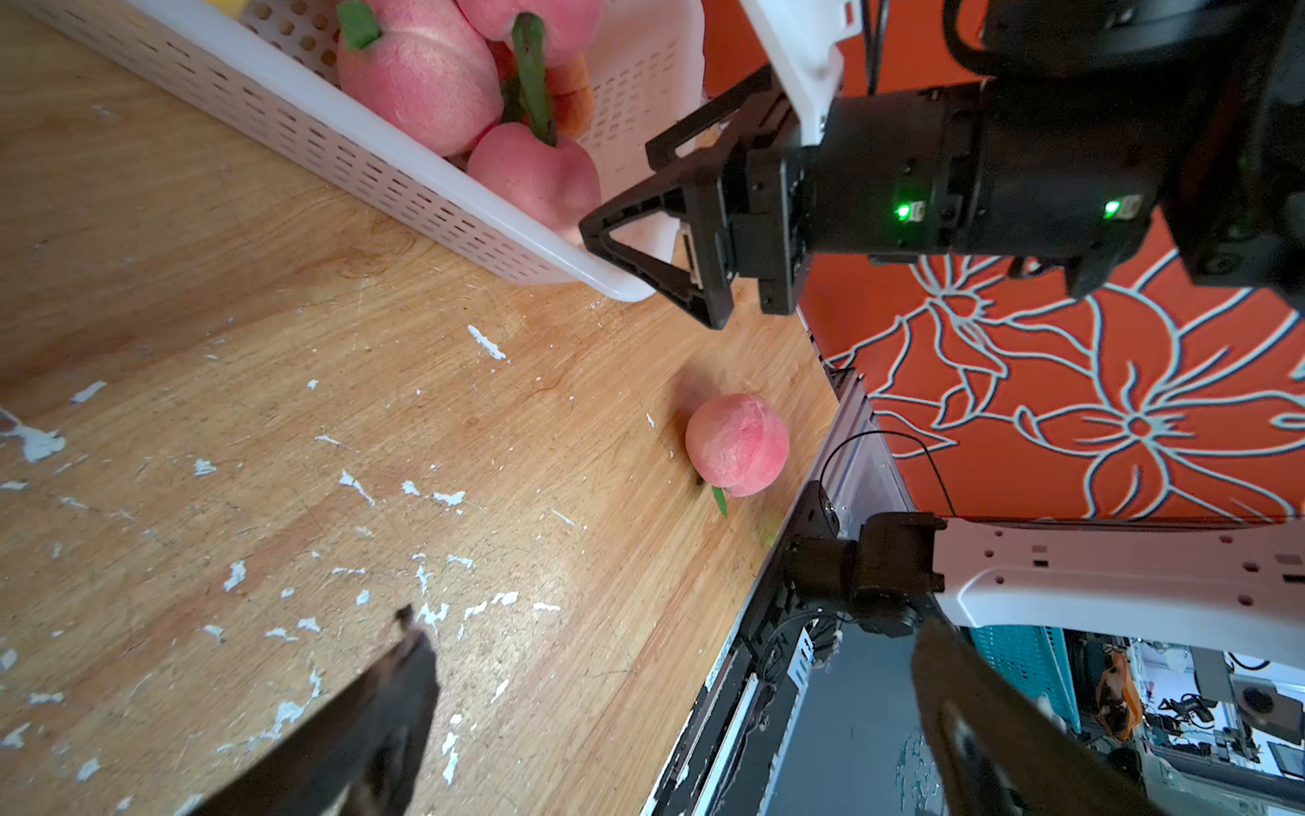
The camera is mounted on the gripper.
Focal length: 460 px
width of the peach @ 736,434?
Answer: 8.4 centimeters
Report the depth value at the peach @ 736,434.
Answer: 35.9 centimeters
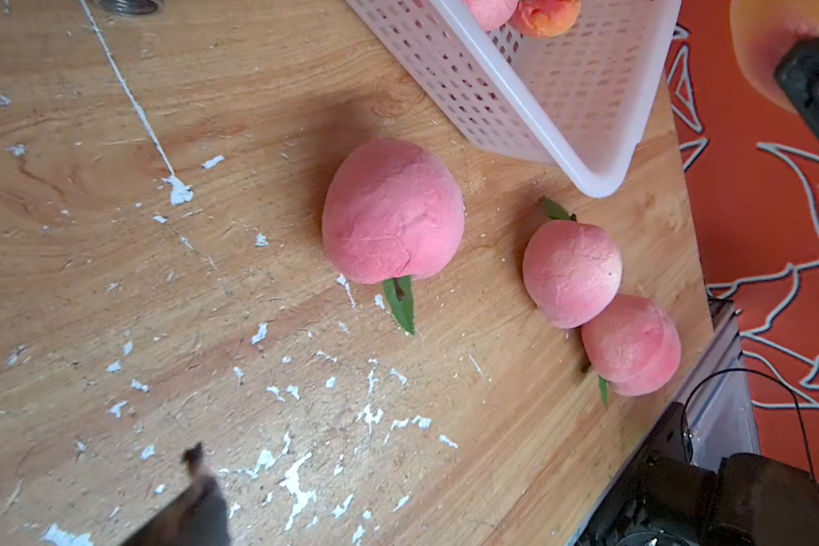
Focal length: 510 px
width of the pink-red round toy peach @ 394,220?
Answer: 7.1 centimeters
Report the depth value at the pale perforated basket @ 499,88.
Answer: 24.7 centimeters
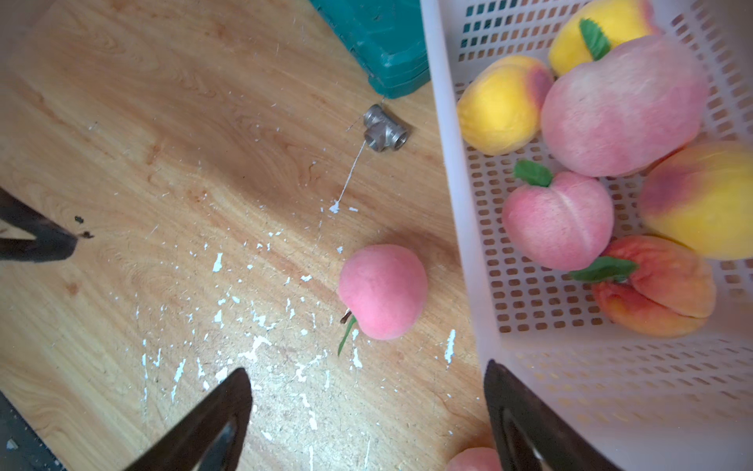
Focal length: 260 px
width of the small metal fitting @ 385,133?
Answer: 5.2 centimeters
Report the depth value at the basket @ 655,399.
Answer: 16.4 centimeters
